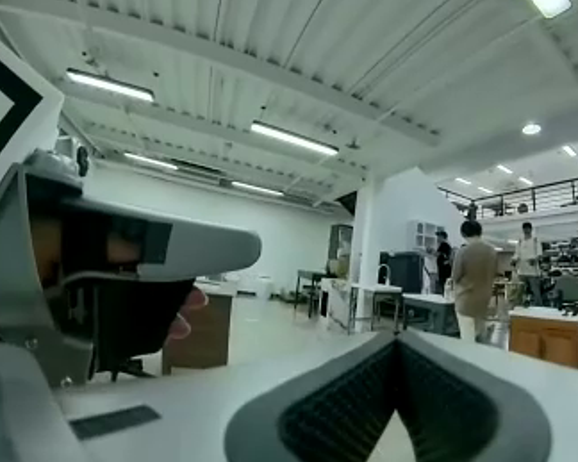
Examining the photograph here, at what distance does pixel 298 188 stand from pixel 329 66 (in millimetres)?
3492

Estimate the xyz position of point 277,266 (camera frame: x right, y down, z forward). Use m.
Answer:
(-0.257, 0.763, 6.090)

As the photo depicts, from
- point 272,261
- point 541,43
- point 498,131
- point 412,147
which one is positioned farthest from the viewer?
point 272,261

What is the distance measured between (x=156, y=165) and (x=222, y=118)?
8.741ft

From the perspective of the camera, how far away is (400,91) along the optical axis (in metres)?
2.432

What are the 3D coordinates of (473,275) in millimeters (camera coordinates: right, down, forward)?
(1605, 454, 2048)

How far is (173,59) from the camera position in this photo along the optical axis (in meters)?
2.769

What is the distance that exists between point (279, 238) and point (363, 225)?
211.8 cm

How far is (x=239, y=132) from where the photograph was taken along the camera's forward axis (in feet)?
14.211

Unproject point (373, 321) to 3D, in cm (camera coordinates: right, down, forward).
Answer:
(117.1, 137.0, 383.1)

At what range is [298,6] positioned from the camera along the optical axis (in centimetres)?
172.8

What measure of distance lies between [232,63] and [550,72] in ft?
9.842

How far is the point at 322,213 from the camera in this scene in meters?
6.131

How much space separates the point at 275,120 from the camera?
3.745 m

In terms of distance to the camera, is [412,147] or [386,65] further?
[412,147]

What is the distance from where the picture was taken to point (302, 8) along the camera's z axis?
173.7cm

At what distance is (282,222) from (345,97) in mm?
3741

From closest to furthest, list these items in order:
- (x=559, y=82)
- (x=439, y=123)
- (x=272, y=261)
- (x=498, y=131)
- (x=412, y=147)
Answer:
(x=559, y=82) < (x=498, y=131) < (x=439, y=123) < (x=412, y=147) < (x=272, y=261)

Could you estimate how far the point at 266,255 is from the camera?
6102mm

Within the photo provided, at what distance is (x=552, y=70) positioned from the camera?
4.394 ft

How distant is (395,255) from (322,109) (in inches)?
98.91

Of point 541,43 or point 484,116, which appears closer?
point 541,43

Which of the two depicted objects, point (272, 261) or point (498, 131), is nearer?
point (498, 131)
